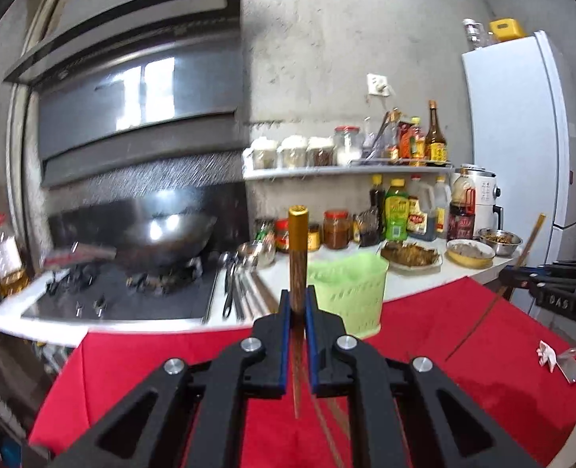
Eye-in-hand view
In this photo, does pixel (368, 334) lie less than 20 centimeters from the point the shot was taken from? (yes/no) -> No
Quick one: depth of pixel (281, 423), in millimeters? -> About 251 millimeters
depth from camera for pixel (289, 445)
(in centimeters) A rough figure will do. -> About 22 centimeters
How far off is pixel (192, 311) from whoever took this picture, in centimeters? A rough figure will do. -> About 51 centimeters
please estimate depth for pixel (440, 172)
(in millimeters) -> About 852 millimeters
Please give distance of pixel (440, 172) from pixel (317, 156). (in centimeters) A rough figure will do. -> About 55 centimeters
